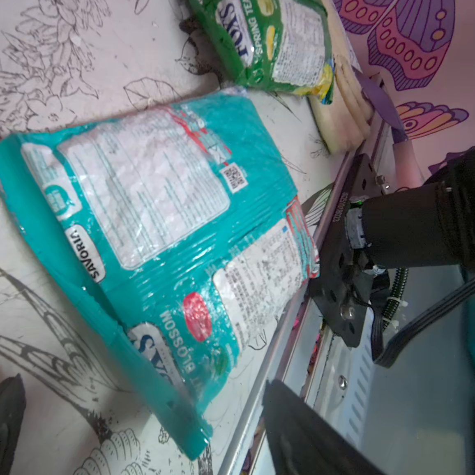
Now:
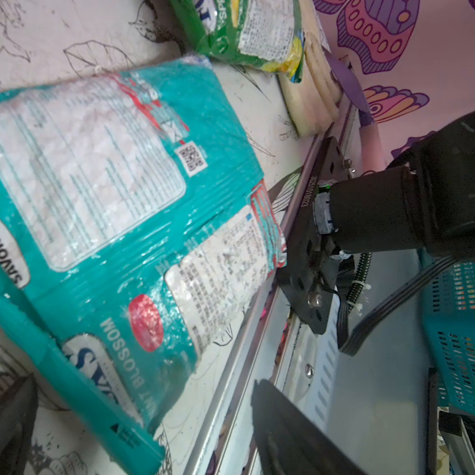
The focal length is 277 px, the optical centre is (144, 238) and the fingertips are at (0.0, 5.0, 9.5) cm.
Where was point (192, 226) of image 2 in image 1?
[235, 235]
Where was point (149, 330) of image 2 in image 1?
[200, 323]
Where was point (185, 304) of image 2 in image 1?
[230, 303]
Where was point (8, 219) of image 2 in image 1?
[89, 227]
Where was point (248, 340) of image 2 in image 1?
[281, 347]
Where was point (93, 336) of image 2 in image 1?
[153, 325]
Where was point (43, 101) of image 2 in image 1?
[115, 132]
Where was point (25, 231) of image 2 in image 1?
[102, 236]
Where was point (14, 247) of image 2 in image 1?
[93, 249]
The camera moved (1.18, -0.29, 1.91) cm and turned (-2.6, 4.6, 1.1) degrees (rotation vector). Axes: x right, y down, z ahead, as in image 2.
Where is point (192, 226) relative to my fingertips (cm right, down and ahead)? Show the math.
In image 1: (235, 235)
Lens distortion: small
With the camera's turn undone = (235, 235) rotated by (2.6, -4.6, -1.1) degrees = (211, 221)
Parallax in x = 211 - 192 = 19 px
Pixels from centre = 211 - 144 = 67 px
Depth = (focal length · move right - pixels from centre · move ahead) / parallax = (277 · 1.18 - 67 · 1.91) / 19 = (326.86 - 127.97) / 19 = 198.89 / 19 = 10.5 cm
Right of the camera = (x - centre x) · depth / focal length = (192 - 144) · 10.5 / 277 = 1.8 cm
Down from the camera = (y - centre y) · depth / focal length = (226 - 238) · 10.5 / 277 = -0.5 cm
Offset = (right, down, depth) - fingertips = (1.8, -0.5, 10.5) - (0.0, 5.0, 9.5) = (1.8, -5.5, 1.0) cm
Between the fingers? no
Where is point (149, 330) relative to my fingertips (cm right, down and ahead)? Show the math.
In image 1: (200, 323)
Lens distortion: small
With the camera's turn undone = (200, 323) rotated by (2.6, -4.6, -1.1) degrees = (178, 308)
Parallax in x = 178 - 149 = 29 px
Pixels from centre = 178 - 144 = 34 px
Depth = (focal length · move right - pixels from centre · move ahead) / parallax = (277 · 1.18 - 34 · 1.91) / 29 = (326.86 - 64.94) / 29 = 261.92 / 29 = 9.0 cm
Right of the camera ≈ 0.2 cm
Down from the camera ≈ 2.8 cm
Offset = (right, down, depth) - fingertips = (0.2, 2.8, 9.0) - (0.0, 5.0, 9.5) = (0.2, -2.2, -0.5) cm
Between the fingers? no
